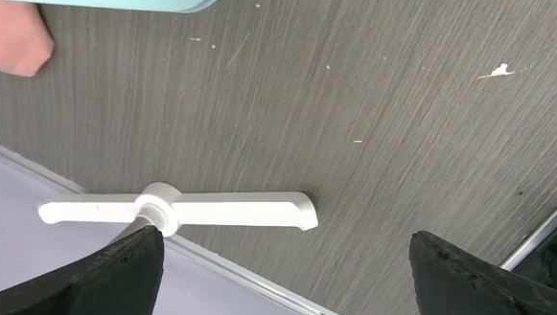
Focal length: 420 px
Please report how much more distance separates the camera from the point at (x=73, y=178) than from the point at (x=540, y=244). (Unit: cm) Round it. 17 cm
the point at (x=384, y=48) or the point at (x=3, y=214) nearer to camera the point at (x=384, y=48)
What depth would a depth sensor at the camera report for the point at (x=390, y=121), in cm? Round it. 34 cm
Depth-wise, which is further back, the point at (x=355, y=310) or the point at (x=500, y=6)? the point at (x=355, y=310)
